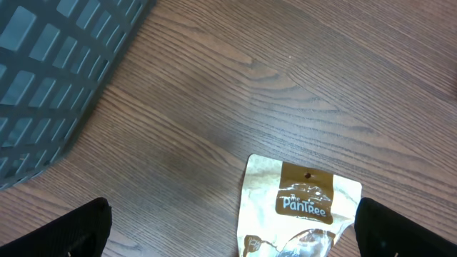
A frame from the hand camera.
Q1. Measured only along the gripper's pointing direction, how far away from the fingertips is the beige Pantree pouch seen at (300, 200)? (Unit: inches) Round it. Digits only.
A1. 6

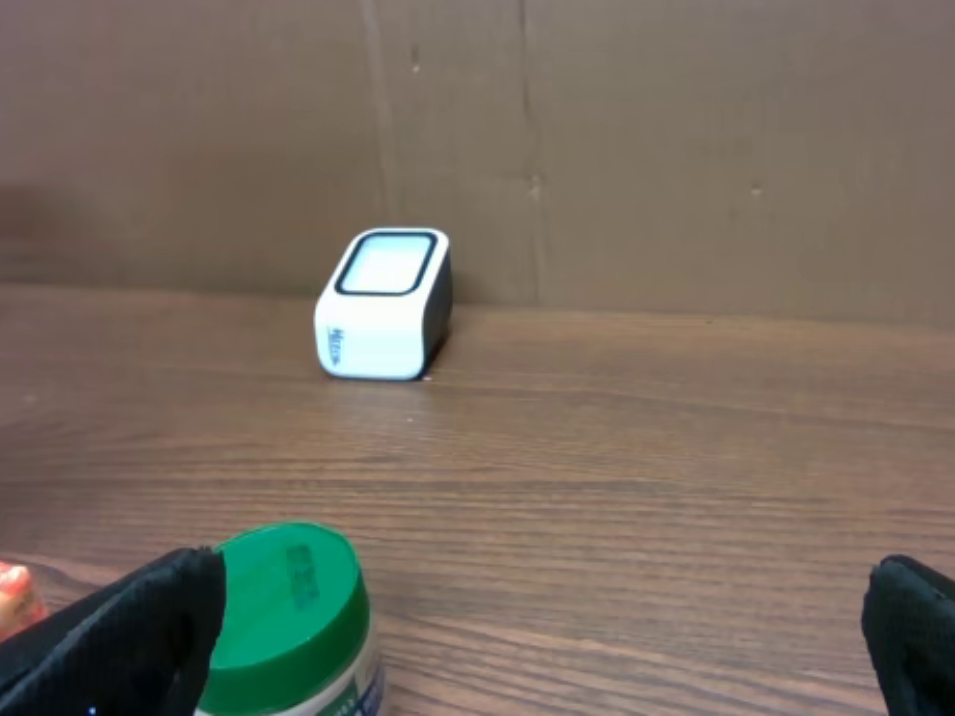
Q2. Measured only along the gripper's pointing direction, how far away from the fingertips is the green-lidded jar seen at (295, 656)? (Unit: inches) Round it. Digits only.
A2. 3

